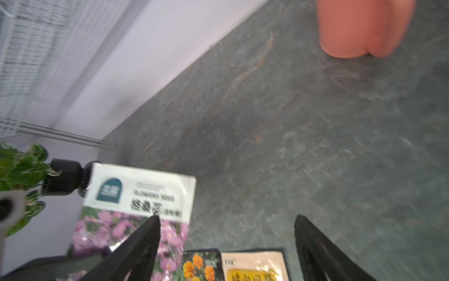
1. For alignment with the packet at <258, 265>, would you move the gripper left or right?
right
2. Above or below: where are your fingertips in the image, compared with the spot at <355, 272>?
above
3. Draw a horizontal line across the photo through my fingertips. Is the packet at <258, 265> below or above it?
below
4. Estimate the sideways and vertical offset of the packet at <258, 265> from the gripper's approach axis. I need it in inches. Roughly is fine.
right 2 and down 7
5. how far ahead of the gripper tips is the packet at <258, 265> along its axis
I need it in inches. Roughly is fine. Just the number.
3
